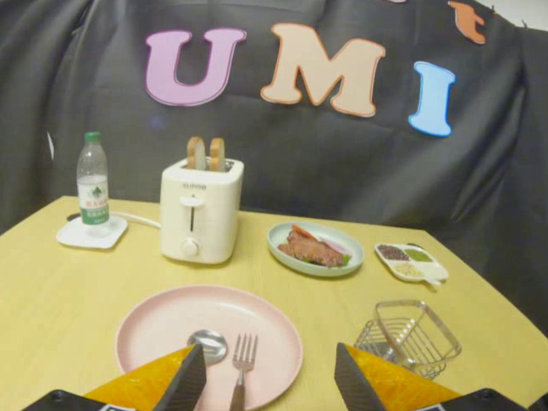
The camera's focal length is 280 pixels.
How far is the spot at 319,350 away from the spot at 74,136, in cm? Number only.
96.8

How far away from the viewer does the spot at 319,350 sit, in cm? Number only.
29.6

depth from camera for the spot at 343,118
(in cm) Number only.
79.7

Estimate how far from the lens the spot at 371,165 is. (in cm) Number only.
84.3

